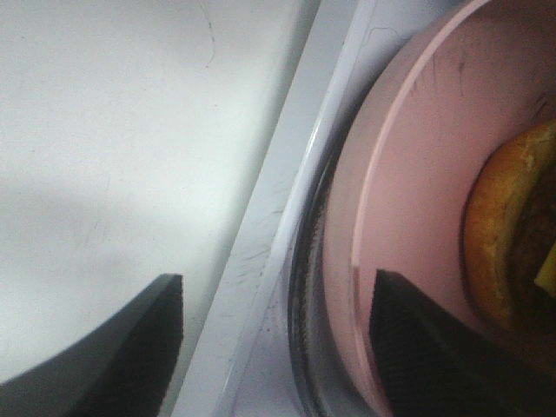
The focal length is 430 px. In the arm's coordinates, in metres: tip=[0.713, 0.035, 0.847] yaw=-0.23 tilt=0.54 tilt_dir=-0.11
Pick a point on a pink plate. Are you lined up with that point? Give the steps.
Pink plate: at (470, 82)
Going straight down, the gripper lands at: (170, 208)
Gap right in the image: about 0.131 m
Gap up in the image: about 0.054 m
Image right, in the arm's axes = (cos(yaw), sin(yaw)) = (cos(-0.23), sin(-0.23)) = (0.974, -0.228)
Image up, in the arm's axes = (-sin(yaw), cos(yaw)) = (0.228, 0.974)
Move = gap right * image right + gap up * image up = 0.131 * (0.974, -0.228) + 0.054 * (0.228, 0.974) = (0.140, 0.023) m
Goal = tip + move = (0.713, 0.035) + (0.140, 0.023) = (0.853, 0.058) m
Distance to move = sqrt(0.140^2 + 0.023^2) = 0.142 m
Lined up (within 0.02 m)? 0.142 >= 0.02, so no
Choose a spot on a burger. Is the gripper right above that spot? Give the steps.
Burger: at (510, 210)
Going straight down, the gripper lands at: (170, 208)
Gap right in the image: about 0.135 m
Gap up in the image: about -0.001 m
Image right, in the arm's axes = (cos(yaw), sin(yaw)) = (cos(-0.23), sin(-0.23)) = (0.974, -0.228)
Image up, in the arm's axes = (-sin(yaw), cos(yaw)) = (0.228, 0.974)
Move = gap right * image right + gap up * image up = 0.135 * (0.974, -0.228) + (-0.001) * (0.228, 0.974) = (0.131, -0.032) m
Goal = tip + move = (0.713, 0.035) + (0.131, -0.032) = (0.844, 0.003) m
Distance to move = sqrt(0.131^2 + (-0.032)^2) = 0.135 m
Lined up (within 0.02 m)? 0.135 >= 0.02, so no
